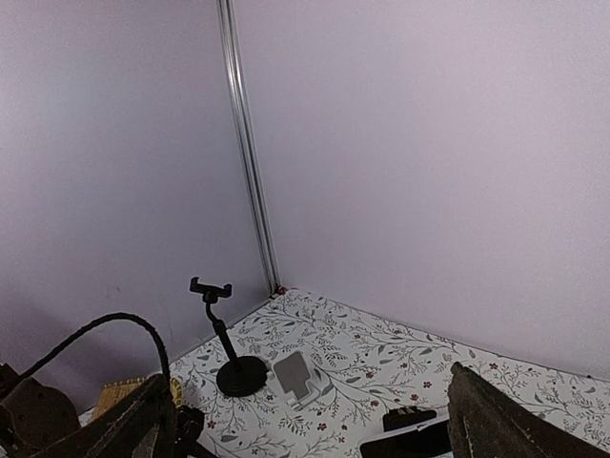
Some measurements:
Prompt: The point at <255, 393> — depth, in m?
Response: 0.588 m from the camera.

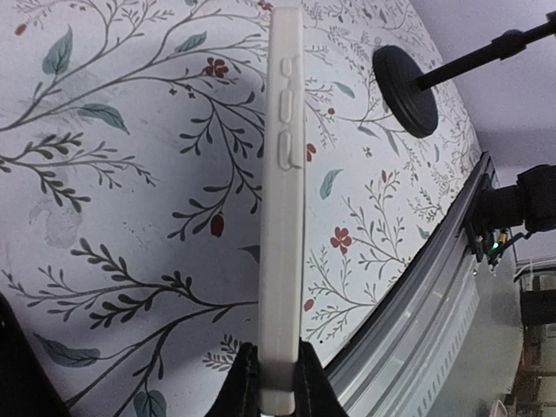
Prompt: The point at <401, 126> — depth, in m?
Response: 0.275 m from the camera.

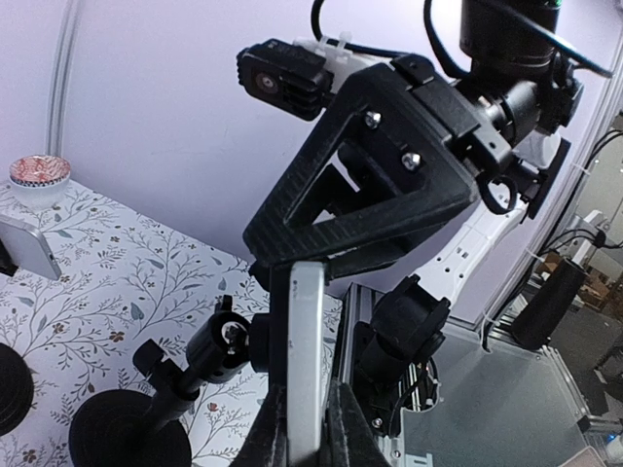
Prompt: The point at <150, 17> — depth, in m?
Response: 0.476 m from the camera.

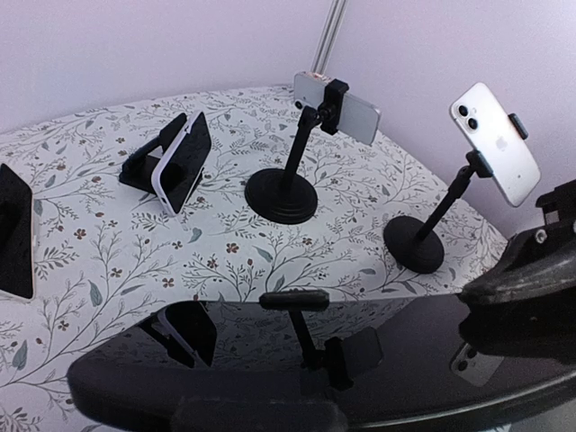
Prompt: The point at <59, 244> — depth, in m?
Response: 0.304 m from the camera.

